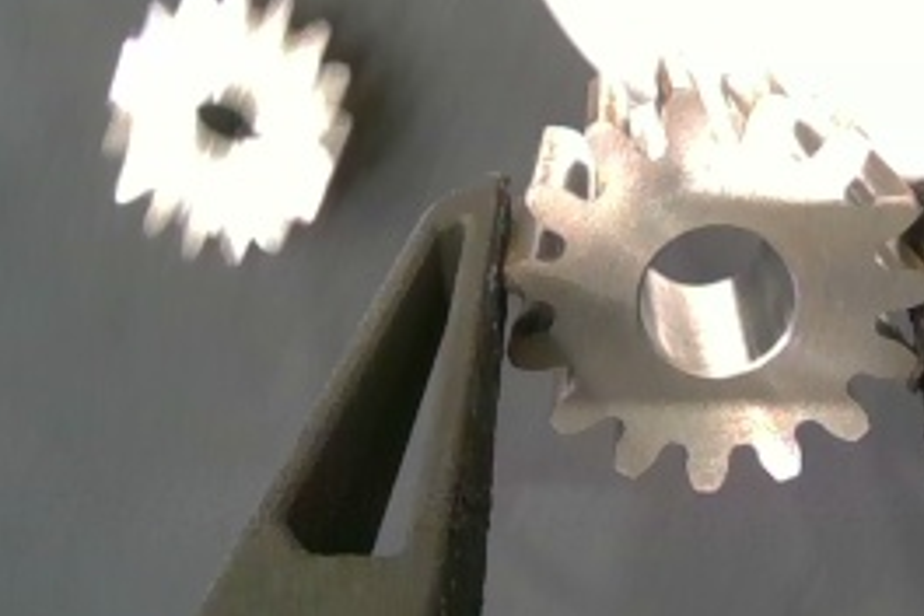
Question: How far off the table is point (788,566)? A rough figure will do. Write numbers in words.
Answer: Zero millimetres.

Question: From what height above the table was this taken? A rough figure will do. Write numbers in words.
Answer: Two hundred sixteen millimetres.

